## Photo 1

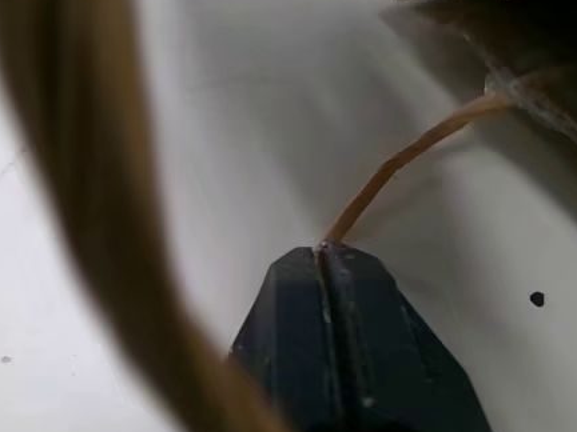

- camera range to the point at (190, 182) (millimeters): 124
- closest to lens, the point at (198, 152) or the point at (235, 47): point at (198, 152)
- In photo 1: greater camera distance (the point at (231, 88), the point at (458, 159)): point at (231, 88)
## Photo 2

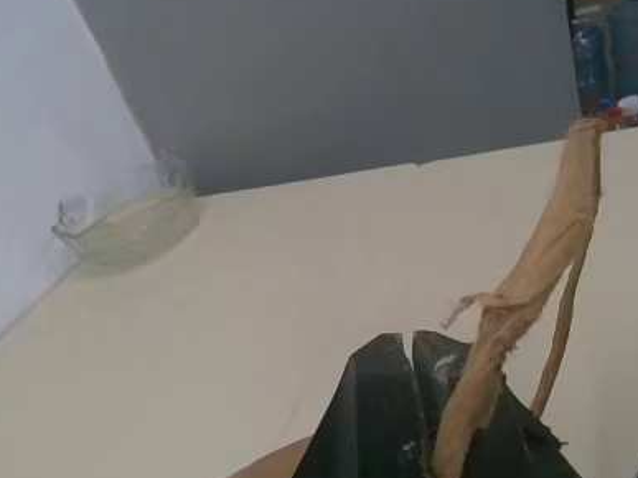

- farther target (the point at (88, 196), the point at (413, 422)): point at (88, 196)
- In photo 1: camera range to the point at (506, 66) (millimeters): 120
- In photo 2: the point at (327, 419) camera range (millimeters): 72
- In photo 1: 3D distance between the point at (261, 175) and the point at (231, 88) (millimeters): 32
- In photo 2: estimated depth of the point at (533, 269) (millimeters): 68
